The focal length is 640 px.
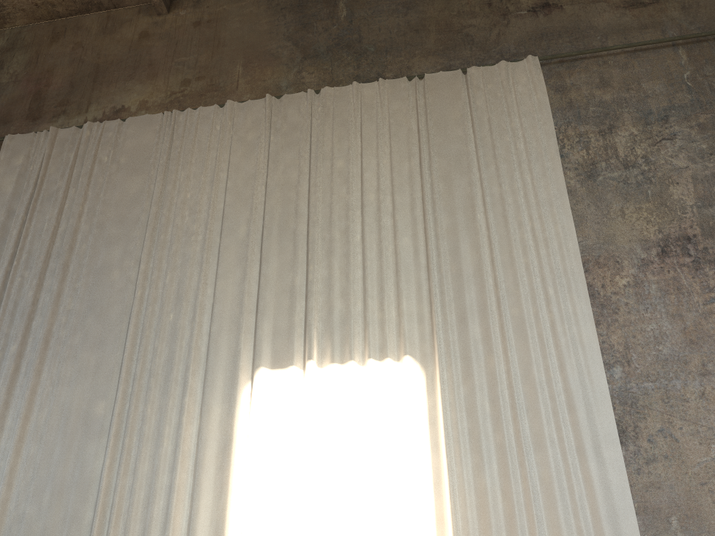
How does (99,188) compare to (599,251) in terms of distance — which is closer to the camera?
(599,251)

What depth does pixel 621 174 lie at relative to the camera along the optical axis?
7.75 m

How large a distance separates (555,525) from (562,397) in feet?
4.11

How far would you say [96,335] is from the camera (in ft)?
24.6

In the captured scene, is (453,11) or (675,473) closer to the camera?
(675,473)

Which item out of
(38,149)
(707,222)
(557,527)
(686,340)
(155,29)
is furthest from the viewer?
(155,29)

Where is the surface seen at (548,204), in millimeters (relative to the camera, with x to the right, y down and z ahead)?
(2170, -708, 7492)

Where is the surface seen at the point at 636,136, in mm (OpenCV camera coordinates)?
(3362, -1561, 8038)

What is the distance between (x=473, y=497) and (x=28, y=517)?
14.8ft

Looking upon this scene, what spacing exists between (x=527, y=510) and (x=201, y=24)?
8.95m

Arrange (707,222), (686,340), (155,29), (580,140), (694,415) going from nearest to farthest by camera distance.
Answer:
(694,415) → (686,340) → (707,222) → (580,140) → (155,29)

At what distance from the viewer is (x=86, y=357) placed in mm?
7323

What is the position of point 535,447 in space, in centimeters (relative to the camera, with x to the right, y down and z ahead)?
(169, 169, 592)

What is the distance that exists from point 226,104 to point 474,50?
11.5 ft

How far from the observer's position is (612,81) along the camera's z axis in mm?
8611

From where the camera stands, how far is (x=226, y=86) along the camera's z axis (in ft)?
32.4

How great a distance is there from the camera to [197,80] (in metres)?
10.1

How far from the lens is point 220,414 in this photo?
6.65 m

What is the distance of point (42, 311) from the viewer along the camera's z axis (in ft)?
25.9

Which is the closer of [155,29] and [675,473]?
[675,473]

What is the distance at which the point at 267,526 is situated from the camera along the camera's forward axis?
589 cm

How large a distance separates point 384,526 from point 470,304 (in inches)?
98.9

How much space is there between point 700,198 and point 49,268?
7862 millimetres
